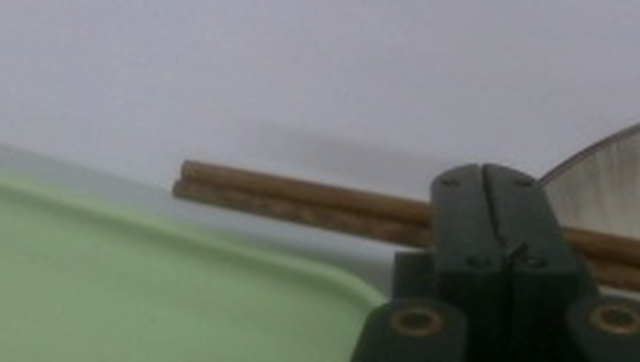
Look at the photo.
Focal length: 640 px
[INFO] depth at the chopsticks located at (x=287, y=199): 15.9 cm
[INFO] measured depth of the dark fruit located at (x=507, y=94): dark fruit not visible
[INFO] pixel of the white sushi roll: no white sushi roll in view
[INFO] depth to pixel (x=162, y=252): 18.0 cm
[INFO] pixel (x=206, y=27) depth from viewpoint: 19.1 cm
